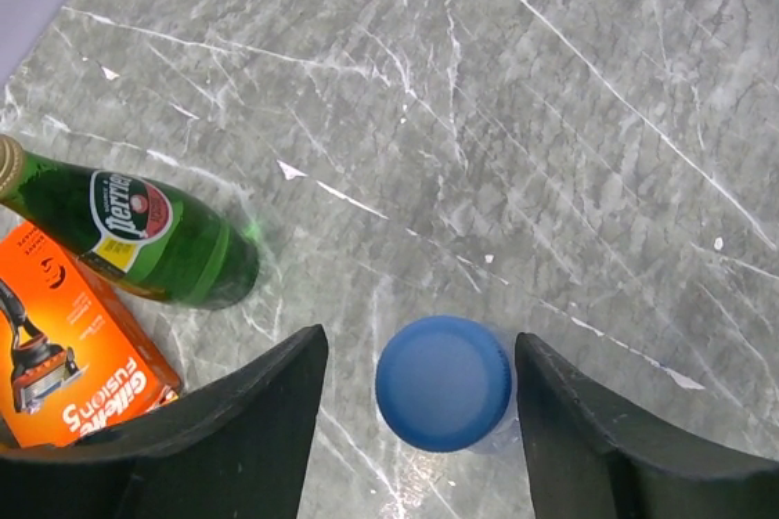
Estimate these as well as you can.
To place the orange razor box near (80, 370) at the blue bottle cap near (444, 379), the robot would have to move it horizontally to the right in the image.
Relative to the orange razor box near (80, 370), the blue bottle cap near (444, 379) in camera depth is closer.
